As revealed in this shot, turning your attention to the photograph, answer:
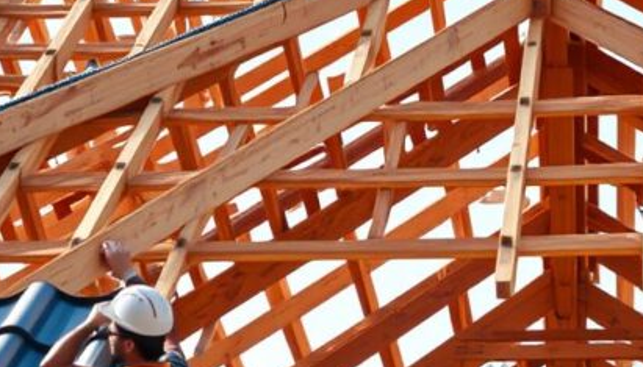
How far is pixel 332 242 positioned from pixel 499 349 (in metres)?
3.97

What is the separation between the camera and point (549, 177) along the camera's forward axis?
989 centimetres

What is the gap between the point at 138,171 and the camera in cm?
998

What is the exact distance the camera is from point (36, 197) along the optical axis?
38.4 ft

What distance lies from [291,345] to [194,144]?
3641 mm

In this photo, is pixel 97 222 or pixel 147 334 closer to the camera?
pixel 147 334

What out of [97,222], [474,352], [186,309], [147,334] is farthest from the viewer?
[474,352]

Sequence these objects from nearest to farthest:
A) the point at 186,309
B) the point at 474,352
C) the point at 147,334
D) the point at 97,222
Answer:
the point at 147,334, the point at 97,222, the point at 186,309, the point at 474,352

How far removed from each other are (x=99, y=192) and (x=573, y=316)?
5.54 m

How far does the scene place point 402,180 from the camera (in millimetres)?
10123

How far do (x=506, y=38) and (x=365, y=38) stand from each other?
6.47 ft

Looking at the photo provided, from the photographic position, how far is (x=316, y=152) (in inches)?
507

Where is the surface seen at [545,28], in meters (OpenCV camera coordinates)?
(1.35, -0.94, 12.16)

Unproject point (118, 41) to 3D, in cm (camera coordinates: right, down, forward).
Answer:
(-117, -82, 1180)

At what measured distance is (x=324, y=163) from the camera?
12.5 metres

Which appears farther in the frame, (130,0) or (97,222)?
(130,0)

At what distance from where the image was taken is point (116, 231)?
30.5 ft

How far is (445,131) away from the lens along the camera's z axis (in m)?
12.9

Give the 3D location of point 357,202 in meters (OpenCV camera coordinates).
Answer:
(0.22, 0.12, 12.60)

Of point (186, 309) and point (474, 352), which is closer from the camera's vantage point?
point (186, 309)

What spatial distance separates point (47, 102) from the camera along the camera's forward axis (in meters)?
10.3

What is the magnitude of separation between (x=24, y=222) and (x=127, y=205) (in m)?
1.62

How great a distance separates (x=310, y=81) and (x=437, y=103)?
2.76ft
